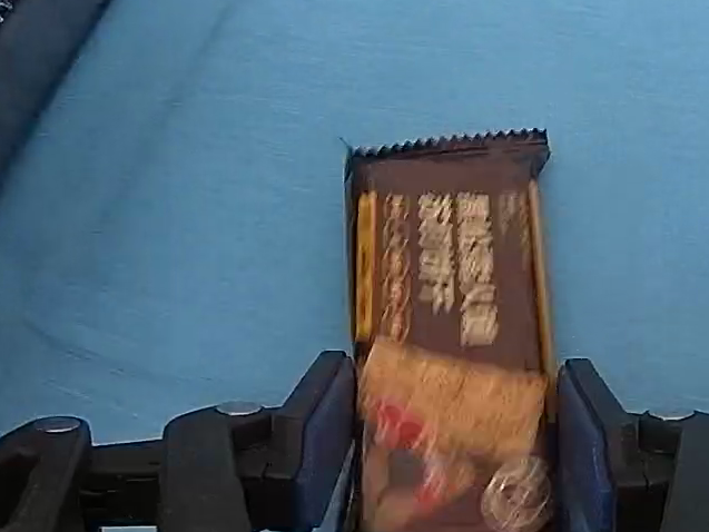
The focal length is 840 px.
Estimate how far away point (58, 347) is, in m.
0.22
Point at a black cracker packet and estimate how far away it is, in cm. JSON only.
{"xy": [444, 219], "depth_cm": 14.9}
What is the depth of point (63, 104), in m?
0.28
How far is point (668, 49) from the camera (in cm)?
23.6
